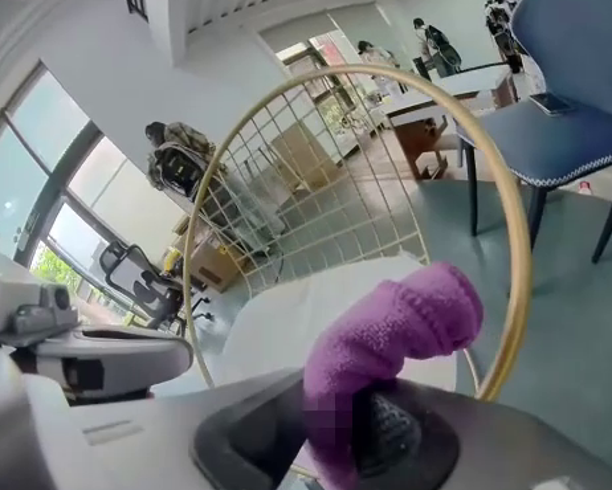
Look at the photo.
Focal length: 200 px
Need depth of the purple cloth at (x=399, y=329) from the camera. In metres, please. A rough figure will do.
Answer: 0.06 m.
Say whether point (x=379, y=306) is located less than 0.05 m from the camera that shot this. (yes/no)
Answer: No.
Depth difference? point (x=223, y=131) vs. point (x=481, y=360). In metres, please. A rough figure will do.
Answer: 2.01 m.
Of the two, point (x=374, y=295) and point (x=366, y=123), which is closest to the camera?
Answer: Point (x=374, y=295).
